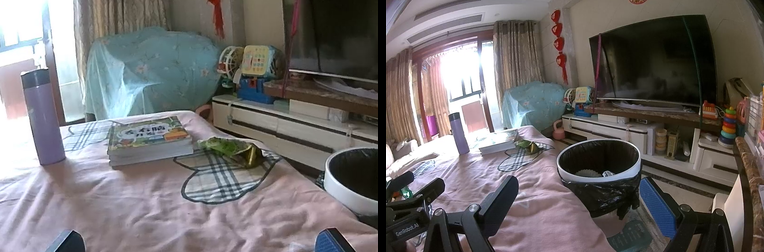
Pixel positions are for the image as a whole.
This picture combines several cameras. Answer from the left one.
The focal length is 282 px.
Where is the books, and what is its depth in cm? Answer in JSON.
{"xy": [149, 140], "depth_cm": 52.4}
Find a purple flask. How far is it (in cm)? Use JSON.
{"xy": [42, 118], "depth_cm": 50.2}
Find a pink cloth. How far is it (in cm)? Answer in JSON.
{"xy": [165, 216], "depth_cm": 34.4}
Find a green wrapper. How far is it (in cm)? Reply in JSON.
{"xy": [234, 152], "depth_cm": 46.6}
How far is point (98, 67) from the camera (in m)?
2.10
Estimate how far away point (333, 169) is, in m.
0.39
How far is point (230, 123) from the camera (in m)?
1.76
